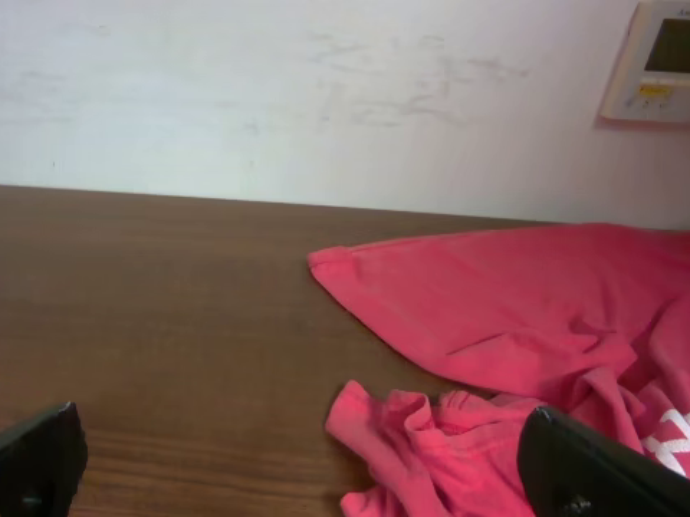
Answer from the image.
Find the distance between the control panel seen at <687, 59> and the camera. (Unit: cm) around 57.3 centimetres
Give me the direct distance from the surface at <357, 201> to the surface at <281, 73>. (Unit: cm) around 19.1 centimetres
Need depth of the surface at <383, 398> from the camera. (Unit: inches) around 13.3 inches
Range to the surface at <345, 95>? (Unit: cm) around 56.8 centimetres
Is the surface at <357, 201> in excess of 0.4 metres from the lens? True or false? true
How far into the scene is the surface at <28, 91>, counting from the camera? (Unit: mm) around 537 millimetres
